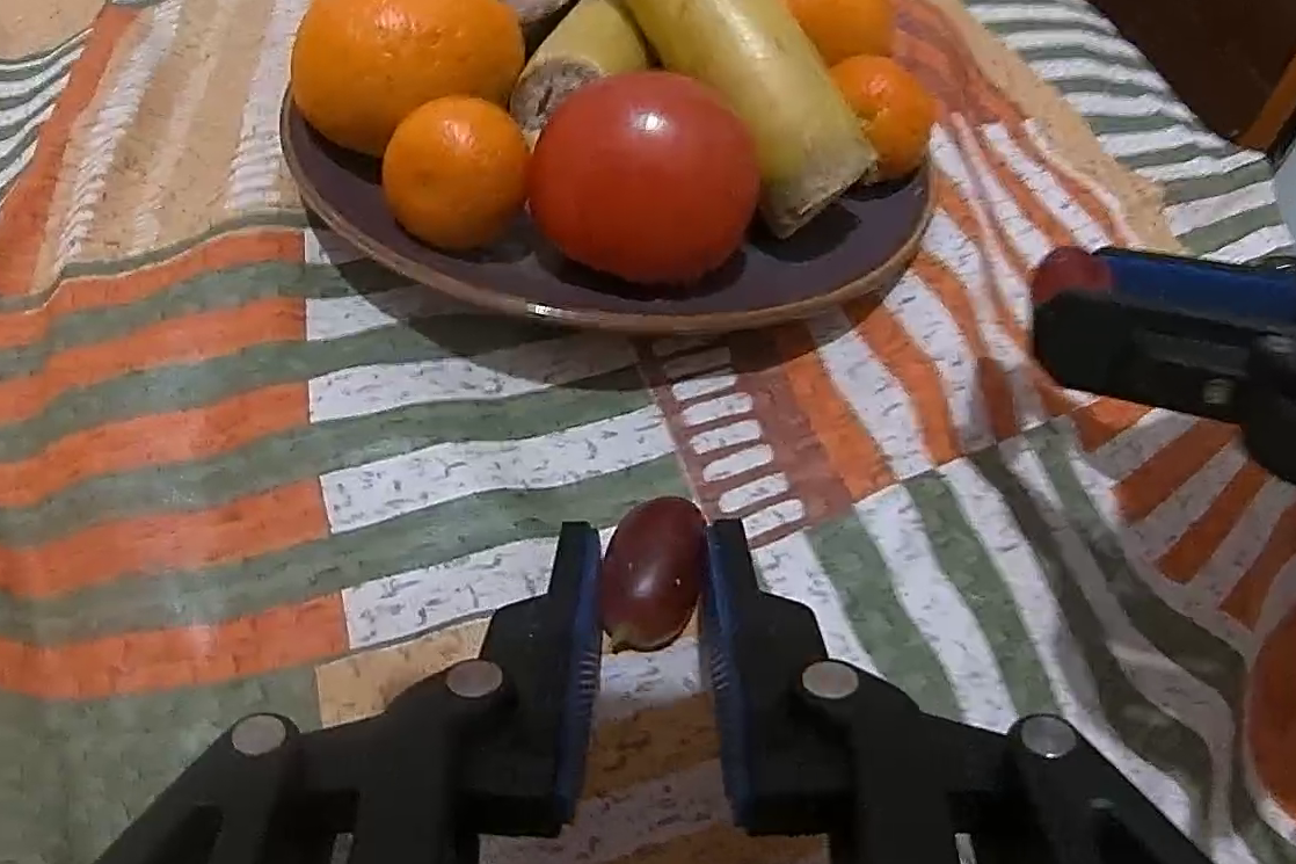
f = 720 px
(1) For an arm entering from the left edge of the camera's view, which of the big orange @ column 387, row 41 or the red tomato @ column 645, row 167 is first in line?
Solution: the big orange
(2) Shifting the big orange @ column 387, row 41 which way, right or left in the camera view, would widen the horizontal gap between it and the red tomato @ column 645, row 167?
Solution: left
